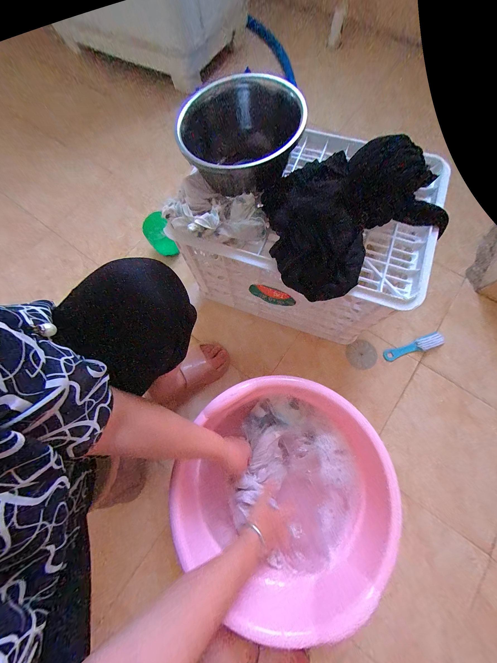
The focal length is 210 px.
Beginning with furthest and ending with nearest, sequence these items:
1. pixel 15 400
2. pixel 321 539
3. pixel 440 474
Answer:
pixel 440 474
pixel 321 539
pixel 15 400

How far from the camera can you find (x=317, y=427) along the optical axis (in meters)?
0.46

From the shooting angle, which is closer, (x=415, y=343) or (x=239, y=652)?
(x=239, y=652)

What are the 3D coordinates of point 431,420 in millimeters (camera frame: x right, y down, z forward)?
(458, 222, 533)

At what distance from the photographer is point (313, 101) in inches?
39.70

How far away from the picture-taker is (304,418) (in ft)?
1.51

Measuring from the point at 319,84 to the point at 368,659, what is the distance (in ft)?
6.22

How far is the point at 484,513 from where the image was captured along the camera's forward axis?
48.5 centimetres

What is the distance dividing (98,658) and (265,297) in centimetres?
53.0

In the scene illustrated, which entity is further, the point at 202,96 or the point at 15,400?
the point at 202,96

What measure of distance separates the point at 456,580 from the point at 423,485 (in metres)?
0.18

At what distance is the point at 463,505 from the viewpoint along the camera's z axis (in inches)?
19.38

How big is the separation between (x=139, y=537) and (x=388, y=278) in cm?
77.5

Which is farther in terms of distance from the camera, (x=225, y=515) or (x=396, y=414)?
(x=396, y=414)

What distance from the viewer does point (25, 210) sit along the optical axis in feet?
2.51

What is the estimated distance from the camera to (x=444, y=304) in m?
0.60

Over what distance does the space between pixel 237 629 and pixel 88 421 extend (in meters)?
0.43

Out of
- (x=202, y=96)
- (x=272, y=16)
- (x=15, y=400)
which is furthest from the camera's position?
(x=272, y=16)

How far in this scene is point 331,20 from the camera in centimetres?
86.6

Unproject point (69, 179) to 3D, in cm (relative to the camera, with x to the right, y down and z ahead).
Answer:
(-64.0, -54.3, 76.1)

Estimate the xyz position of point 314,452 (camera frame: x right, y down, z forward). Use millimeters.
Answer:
(139, 254, 446)

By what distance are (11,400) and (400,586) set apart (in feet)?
2.48

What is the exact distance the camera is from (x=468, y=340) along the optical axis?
581 millimetres
